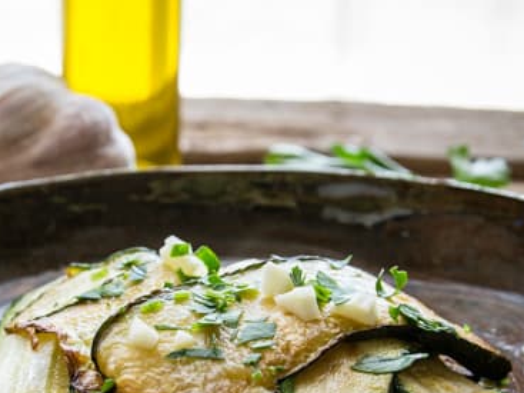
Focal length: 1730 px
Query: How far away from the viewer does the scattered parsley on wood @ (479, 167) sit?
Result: 68.8 centimetres
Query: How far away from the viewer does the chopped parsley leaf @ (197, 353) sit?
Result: 44.9 centimetres
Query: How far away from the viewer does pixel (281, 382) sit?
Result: 44.9 centimetres
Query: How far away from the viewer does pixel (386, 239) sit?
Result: 58.0 centimetres
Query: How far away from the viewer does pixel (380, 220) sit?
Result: 58.1 centimetres
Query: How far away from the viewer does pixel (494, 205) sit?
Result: 56.8 centimetres
